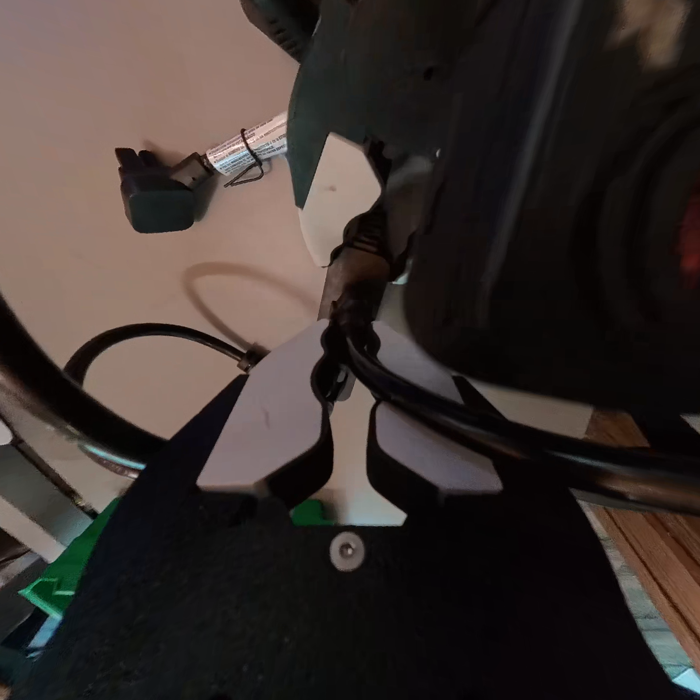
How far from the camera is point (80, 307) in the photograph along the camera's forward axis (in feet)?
0.77

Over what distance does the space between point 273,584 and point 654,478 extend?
0.217ft

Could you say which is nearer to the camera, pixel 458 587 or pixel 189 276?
pixel 458 587

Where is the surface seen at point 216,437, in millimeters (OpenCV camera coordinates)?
(-33, 22, 73)

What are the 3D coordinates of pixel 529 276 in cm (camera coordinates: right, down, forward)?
(2.0, -0.8, 3.3)

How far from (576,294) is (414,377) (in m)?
0.06

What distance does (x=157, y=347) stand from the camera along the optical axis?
25.1 cm

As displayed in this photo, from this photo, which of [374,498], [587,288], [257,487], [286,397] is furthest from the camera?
[374,498]

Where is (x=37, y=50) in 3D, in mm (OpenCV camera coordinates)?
(-164, -157, 154)

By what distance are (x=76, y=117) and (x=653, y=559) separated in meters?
1.06

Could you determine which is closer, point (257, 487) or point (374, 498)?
point (257, 487)

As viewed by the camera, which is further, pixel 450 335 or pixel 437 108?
pixel 437 108

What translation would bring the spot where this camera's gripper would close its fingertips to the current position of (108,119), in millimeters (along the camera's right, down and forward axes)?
(-138, -122, 25)

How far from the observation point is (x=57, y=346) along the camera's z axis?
10.05 inches

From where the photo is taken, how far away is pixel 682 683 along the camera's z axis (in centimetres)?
269.4

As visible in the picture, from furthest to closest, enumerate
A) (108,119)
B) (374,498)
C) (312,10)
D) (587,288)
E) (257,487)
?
1. (374,498)
2. (108,119)
3. (312,10)
4. (257,487)
5. (587,288)

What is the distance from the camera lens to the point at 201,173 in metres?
0.16

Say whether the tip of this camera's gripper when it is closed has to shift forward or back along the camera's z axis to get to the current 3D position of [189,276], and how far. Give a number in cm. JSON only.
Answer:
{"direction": "forward", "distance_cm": 7.2}

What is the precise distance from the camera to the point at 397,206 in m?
0.18

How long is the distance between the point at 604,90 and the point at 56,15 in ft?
0.83

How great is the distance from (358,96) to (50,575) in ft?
1.53

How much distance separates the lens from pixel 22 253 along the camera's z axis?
213mm

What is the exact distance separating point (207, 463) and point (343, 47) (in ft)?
0.36

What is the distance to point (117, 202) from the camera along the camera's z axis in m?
0.19

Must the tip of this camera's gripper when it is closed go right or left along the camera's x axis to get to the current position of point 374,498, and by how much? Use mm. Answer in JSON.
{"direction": "right", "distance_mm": 29}

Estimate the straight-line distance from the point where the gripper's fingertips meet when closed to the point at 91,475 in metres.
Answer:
0.41

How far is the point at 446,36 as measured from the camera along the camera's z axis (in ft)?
0.22
